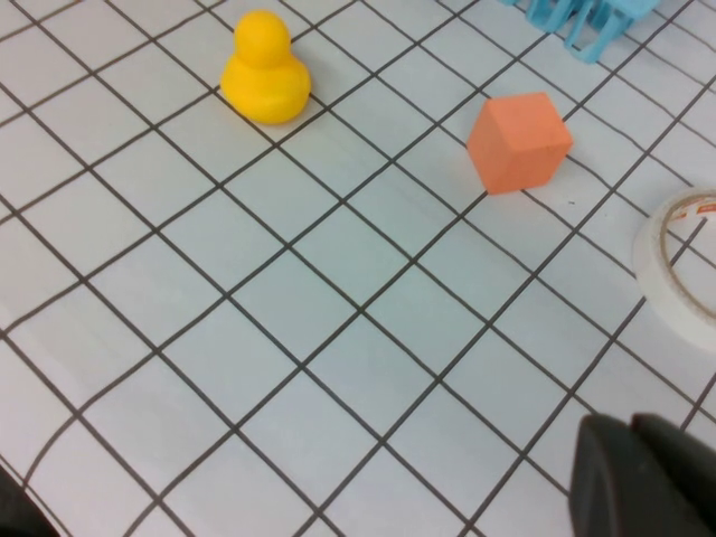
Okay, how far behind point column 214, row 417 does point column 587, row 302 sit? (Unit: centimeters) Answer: 6.0 cm.
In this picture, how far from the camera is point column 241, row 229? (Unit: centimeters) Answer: 34.0 cm.
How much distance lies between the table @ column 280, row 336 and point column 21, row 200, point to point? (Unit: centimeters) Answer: 14.2 cm.
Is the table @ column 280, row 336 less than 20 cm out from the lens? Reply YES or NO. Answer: NO.
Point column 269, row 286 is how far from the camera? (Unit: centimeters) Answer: 32.6 cm.
